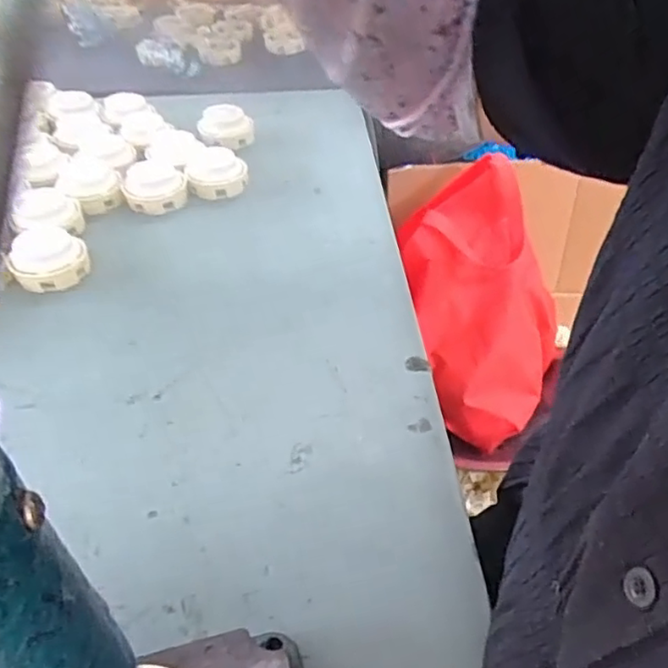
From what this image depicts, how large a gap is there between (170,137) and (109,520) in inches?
18.81

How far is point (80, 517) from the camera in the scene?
39.0 centimetres

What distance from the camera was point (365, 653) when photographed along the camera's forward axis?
314mm

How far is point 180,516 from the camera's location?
0.39m

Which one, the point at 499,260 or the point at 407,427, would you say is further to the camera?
the point at 499,260

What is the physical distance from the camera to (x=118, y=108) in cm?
80.4

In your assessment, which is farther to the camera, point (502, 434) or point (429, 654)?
point (502, 434)

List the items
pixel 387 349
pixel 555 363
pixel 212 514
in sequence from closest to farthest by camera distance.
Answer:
pixel 212 514 < pixel 387 349 < pixel 555 363

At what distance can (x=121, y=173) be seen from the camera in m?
0.68

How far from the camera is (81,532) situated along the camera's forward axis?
1.257ft

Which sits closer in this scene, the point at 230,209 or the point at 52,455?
the point at 52,455

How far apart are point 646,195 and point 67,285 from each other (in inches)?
19.07

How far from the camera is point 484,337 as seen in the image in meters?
0.88

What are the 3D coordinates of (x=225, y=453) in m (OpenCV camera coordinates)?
(-0.073, 0.082, 0.426)

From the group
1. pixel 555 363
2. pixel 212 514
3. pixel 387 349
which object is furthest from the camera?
pixel 555 363

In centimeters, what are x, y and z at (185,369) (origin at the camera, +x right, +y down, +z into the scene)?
(-11.3, 2.9, 49.4)

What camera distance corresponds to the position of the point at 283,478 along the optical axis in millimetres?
409

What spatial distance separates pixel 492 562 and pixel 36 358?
1.219ft

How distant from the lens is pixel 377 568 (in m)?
0.35

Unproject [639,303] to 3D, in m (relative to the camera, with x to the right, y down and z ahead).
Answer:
(0.119, -0.012, 0.237)

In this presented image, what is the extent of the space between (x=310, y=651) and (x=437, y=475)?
0.462 feet

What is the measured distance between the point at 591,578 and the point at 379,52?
0.24m

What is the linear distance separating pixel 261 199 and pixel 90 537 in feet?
1.33
